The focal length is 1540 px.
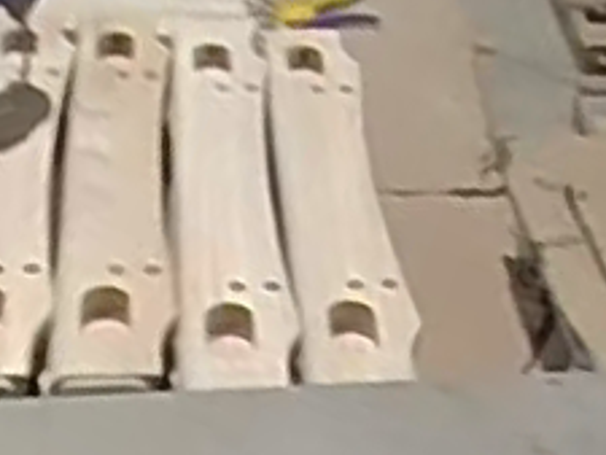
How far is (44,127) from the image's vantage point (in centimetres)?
117.0

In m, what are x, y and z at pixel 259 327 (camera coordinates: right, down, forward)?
(-0.027, 0.062, 0.966)

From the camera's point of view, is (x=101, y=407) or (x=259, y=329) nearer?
(x=101, y=407)

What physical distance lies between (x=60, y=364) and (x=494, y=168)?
671 mm

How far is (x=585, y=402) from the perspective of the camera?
0.827m

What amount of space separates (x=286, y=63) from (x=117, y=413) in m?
0.541

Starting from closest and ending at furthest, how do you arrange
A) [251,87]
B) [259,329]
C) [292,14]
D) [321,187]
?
1. [259,329]
2. [321,187]
3. [251,87]
4. [292,14]

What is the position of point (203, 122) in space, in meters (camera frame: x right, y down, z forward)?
(-0.078, -0.083, 1.237)

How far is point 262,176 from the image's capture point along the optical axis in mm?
1177

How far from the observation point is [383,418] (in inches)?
32.09

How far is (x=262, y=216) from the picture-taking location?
44.85 inches

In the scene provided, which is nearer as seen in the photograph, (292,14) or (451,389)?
(451,389)

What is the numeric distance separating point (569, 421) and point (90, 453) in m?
0.254

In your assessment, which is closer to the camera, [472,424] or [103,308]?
[472,424]

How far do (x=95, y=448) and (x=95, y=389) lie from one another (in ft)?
0.279

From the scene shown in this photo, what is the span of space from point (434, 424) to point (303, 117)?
470mm

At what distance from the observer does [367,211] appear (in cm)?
112.3

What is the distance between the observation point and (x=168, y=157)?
3.904ft

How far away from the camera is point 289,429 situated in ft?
2.631

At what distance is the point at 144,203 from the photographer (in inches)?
43.19

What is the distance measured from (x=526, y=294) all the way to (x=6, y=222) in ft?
1.576

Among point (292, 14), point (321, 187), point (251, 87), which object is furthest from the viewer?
point (292, 14)

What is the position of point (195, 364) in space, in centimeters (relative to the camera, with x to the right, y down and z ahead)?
(-6.5, 8.3, 93.6)
